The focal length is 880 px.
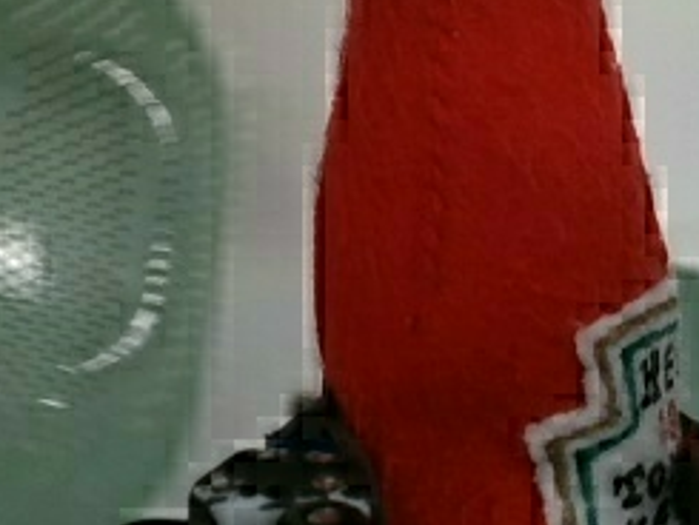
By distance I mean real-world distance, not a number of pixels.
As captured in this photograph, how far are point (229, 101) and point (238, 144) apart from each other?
1.9cm

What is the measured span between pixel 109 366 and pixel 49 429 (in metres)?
0.036

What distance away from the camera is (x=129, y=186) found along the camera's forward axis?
1.248 ft

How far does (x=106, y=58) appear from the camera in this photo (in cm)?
37.2

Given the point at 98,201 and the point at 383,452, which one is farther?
the point at 98,201

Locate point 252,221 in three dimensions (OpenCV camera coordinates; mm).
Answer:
(-43, -18, 385)

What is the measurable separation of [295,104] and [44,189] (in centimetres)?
11.5

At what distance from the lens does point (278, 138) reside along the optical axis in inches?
15.27

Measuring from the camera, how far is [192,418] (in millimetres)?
374

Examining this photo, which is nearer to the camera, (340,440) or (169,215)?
(340,440)

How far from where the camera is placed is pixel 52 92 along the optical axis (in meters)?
0.372

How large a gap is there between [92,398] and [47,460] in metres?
0.032

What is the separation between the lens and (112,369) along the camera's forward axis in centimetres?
37.4

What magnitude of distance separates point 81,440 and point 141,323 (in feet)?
0.181

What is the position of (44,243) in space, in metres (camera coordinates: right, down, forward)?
(-0.132, -0.008, 0.377)

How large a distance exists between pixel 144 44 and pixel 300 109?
0.072 meters

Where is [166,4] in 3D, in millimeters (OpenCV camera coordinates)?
(-77, -108, 369)

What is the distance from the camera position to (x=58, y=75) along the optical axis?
371mm

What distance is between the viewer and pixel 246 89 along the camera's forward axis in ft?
1.266

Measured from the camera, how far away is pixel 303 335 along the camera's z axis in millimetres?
382

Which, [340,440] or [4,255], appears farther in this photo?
[4,255]
